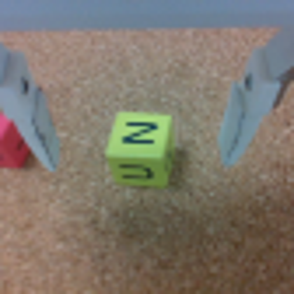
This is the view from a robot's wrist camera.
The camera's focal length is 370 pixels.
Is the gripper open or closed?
The gripper is open.
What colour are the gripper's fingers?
The gripper's fingers are grey.
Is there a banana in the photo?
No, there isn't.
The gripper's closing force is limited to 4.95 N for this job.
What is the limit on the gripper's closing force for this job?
The closing force is limited to 4.95 N.
For my lab report, what is the width of the yellow block at (141, 148), in centimetres?
~4 cm
What distance separates the yellow block at (141, 148) from the camera, in centimetres?
~21 cm
